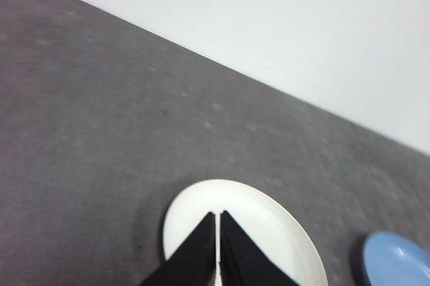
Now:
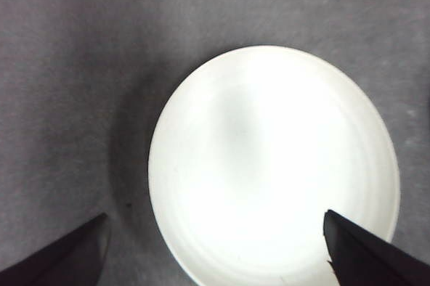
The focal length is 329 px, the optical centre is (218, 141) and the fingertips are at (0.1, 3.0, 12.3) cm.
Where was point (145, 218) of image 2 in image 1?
[148, 260]
